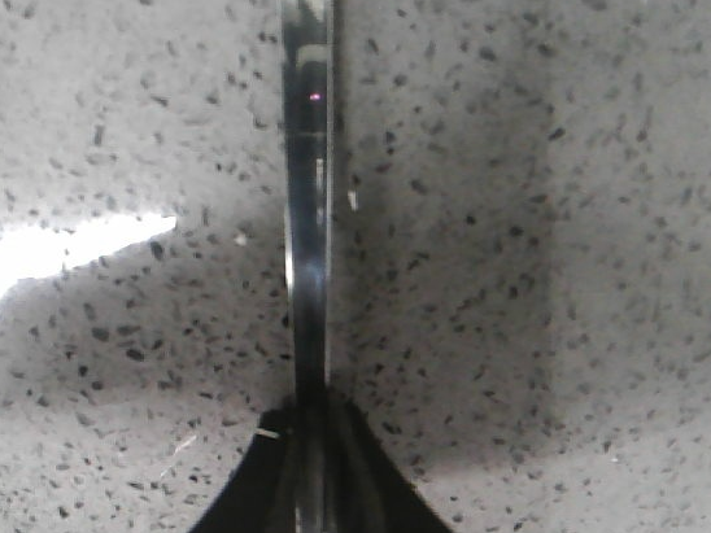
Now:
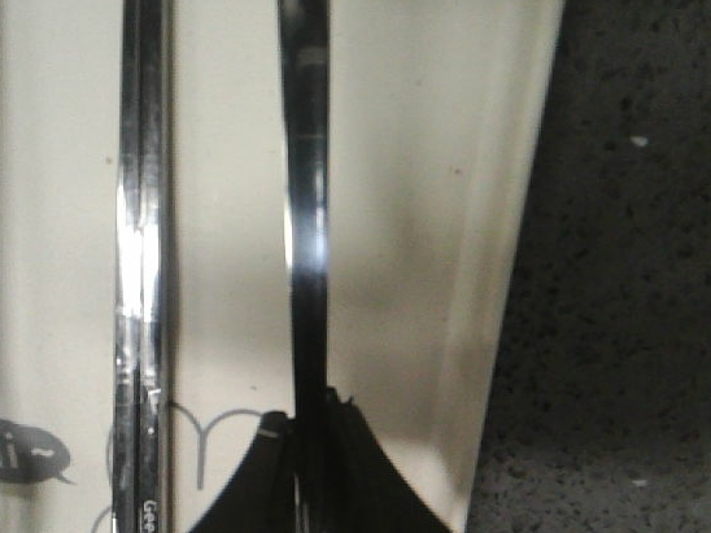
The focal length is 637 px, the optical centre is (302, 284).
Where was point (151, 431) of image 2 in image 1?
out of view
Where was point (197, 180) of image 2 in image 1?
out of view
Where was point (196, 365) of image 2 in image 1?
out of view
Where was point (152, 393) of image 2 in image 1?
out of view
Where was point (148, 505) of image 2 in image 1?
out of view
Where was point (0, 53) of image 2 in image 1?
out of view
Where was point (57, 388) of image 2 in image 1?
out of view
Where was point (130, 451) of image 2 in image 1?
out of view
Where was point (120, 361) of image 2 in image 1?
out of view
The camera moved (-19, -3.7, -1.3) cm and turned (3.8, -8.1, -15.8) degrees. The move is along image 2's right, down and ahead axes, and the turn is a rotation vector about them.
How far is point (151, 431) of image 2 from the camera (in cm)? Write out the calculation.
Match in image 1: out of view, so can't triangulate
Depth: about 15.5 cm
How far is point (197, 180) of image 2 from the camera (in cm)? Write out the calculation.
Match in image 1: out of view, so can't triangulate
Depth: about 13.9 cm
